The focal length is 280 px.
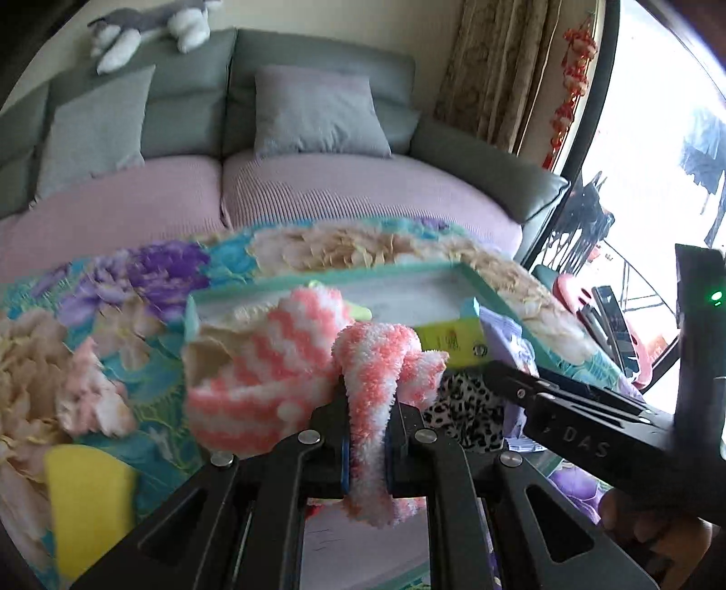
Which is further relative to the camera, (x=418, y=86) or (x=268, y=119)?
(x=418, y=86)

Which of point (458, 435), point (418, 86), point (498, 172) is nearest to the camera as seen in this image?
point (458, 435)

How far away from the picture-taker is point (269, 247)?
0.306 metres

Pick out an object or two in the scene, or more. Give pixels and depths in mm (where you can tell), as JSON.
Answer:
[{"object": "leopard scrunchie", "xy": [468, 409], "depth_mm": 166}, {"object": "yellow cloth", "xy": [86, 499]}, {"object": "fluffy pink-and-white striped cloth", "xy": [291, 363], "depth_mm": 124}, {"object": "green-rimmed white tray", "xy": [354, 277], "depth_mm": 255}]

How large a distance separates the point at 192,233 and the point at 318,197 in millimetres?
224

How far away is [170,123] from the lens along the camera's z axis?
1.753 ft

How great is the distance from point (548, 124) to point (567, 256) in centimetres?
79.8

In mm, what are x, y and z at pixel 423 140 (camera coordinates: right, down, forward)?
(244, -680, 932)

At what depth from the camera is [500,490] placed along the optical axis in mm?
56

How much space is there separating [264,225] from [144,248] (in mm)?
167

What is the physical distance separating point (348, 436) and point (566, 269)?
5.652 feet

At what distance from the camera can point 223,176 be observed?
58.0 centimetres

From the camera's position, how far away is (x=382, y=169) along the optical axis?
0.634 meters

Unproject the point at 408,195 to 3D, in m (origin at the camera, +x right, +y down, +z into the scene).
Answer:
(0.095, -0.240, 0.534)

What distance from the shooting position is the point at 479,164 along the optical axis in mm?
792

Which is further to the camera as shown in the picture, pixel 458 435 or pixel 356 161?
pixel 356 161

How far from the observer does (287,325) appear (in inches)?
5.28

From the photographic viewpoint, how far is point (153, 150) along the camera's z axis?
532mm
